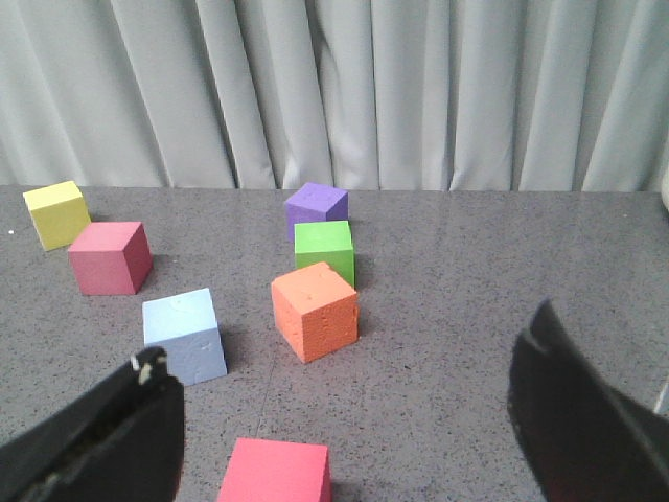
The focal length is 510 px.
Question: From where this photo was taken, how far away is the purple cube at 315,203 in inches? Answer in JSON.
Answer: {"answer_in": 24.4}

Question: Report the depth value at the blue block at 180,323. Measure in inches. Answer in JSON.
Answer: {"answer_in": 17.6}

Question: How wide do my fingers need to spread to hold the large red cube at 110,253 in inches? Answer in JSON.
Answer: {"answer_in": 3.5}

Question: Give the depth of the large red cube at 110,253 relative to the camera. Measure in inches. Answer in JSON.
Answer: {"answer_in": 21.5}

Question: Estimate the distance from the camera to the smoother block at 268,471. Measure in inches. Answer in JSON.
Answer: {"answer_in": 12.8}

